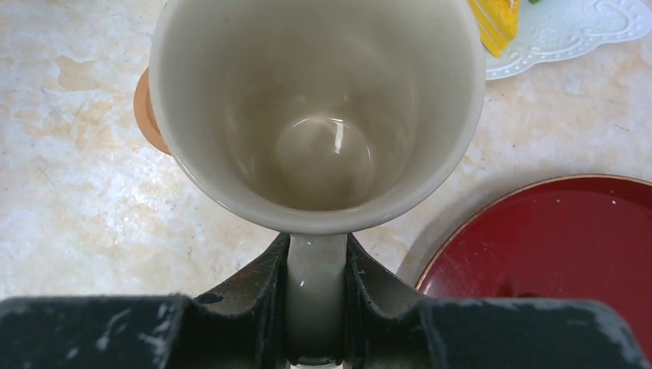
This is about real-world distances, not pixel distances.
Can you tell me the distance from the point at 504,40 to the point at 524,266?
6.88 inches

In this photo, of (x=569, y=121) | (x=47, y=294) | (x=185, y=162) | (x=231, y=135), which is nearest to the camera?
(x=185, y=162)

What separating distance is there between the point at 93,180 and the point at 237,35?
216 millimetres

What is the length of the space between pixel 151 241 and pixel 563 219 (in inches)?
12.76

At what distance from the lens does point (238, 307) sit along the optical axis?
0.067m

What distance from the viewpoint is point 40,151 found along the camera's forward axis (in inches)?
10.35

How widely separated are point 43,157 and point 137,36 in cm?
12.2

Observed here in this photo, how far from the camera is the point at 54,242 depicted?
0.841 ft

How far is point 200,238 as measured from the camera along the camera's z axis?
259 millimetres

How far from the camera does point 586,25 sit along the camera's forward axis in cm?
27.3

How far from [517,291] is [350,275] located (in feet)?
0.719

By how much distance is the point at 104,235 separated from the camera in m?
0.258

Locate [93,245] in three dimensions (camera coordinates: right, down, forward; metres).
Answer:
(-0.180, 0.047, 0.257)

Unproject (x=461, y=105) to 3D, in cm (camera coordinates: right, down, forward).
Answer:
(3.9, -2.3, 9.7)

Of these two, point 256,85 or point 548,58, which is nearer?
point 256,85

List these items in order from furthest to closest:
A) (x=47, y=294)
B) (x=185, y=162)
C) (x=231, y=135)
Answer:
(x=47, y=294) → (x=231, y=135) → (x=185, y=162)

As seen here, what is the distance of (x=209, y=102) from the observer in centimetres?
11.1

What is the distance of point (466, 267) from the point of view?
25.7 cm

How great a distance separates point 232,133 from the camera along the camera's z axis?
127 mm

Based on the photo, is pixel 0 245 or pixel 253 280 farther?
pixel 0 245

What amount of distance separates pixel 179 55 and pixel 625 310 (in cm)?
34.8

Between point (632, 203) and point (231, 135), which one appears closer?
point (231, 135)

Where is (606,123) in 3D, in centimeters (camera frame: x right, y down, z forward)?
(23.3, -5.0, 27.6)
